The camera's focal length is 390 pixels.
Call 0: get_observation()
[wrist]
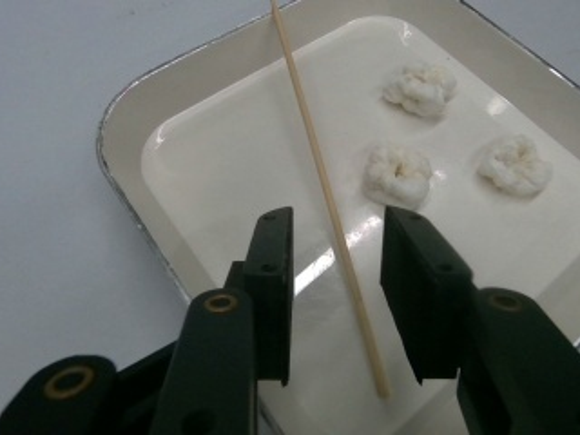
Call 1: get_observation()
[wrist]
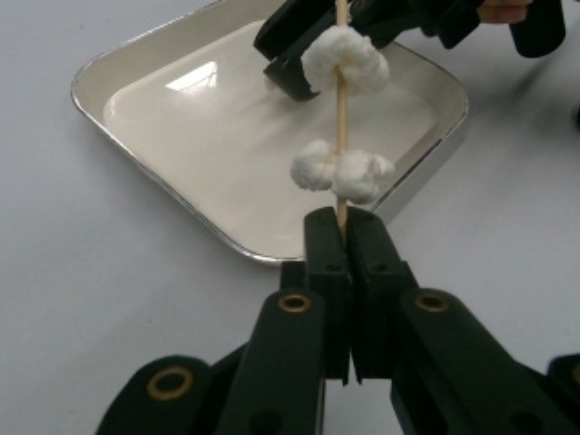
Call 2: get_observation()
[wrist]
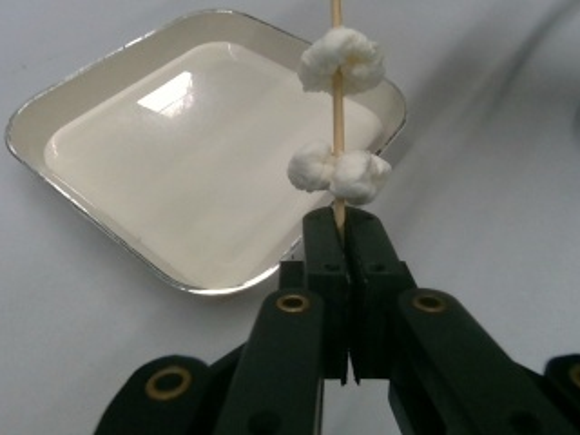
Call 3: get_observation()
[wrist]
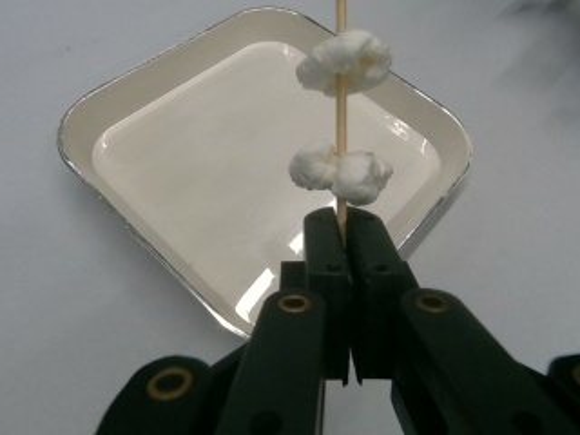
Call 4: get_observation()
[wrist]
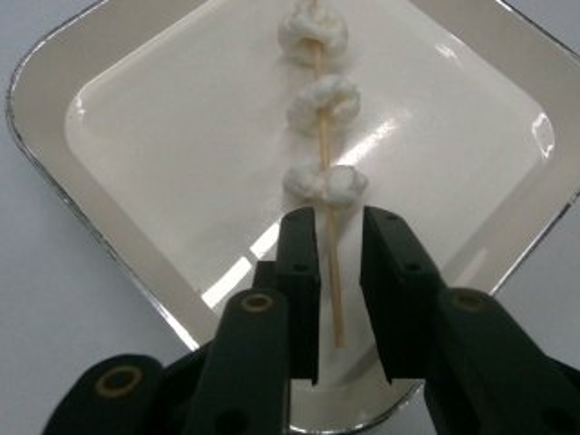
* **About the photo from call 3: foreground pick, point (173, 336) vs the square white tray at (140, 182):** point (173, 336)
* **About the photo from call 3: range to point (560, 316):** 6.6 inches
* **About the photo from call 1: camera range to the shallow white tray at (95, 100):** 7.4 inches
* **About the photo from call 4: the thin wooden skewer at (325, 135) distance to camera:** 4.9 inches
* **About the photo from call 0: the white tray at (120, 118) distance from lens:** 5.3 inches
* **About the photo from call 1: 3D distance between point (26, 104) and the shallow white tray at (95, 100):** 1.5 inches
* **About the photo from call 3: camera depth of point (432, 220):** 7.4 inches
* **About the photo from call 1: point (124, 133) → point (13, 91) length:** 2.7 inches
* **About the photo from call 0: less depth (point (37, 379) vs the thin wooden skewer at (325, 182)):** point (37, 379)
